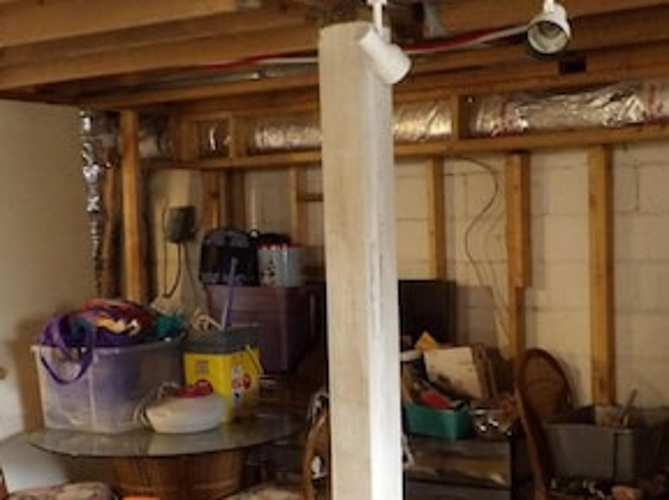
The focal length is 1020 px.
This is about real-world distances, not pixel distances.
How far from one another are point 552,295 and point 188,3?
2303mm

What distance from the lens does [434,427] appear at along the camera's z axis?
407 cm

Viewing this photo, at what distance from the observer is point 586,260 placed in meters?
4.24

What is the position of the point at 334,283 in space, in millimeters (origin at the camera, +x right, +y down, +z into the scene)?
(2, 90, 2706)

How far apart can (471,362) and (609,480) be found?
31.6 inches

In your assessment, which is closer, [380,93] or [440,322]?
[380,93]

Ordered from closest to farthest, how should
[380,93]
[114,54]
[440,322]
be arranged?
1. [380,93]
2. [114,54]
3. [440,322]

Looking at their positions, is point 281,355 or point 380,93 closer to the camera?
point 380,93

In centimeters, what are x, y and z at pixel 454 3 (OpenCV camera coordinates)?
(33, -67, 282)

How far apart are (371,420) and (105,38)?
1.52 metres

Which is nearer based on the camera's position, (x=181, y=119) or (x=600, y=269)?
(x=600, y=269)

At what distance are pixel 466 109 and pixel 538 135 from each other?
1.16 ft

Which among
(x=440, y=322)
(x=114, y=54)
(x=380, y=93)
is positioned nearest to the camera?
(x=380, y=93)

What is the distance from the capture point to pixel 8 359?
13.6 ft

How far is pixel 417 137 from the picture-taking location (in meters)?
4.43

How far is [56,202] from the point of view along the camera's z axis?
14.5 feet

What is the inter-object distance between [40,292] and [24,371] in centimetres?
33

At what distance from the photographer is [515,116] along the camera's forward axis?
13.6 feet

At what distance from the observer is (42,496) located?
3.73m

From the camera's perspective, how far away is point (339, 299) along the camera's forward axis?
2697mm

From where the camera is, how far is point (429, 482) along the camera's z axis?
13.4 ft

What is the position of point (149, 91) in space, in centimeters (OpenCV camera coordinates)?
(-79, -68, 449)

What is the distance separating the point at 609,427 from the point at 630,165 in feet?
3.53
